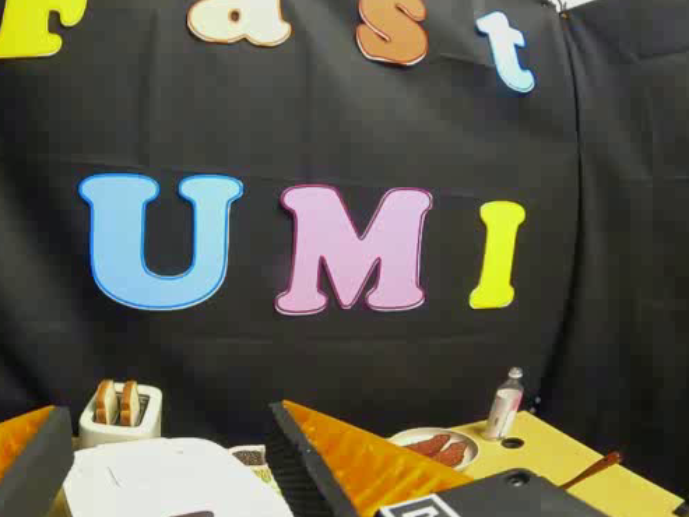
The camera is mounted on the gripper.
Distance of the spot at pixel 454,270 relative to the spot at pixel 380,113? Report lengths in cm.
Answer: 44.0 centimetres or so.
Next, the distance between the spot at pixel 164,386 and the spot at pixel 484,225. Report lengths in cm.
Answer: Approximately 84.4 centimetres.
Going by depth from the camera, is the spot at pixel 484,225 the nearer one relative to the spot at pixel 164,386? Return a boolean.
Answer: False
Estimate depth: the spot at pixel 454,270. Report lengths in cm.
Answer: Somewhere near 106.4 centimetres.
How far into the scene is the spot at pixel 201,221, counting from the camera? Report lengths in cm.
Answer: 83.9 centimetres or so.
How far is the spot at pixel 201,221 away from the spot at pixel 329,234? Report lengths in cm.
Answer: roughly 26.7 centimetres
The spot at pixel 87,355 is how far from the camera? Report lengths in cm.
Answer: Depth: 78.0 centimetres.
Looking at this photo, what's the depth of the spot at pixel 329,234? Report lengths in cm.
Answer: I'd say 94.0 centimetres.
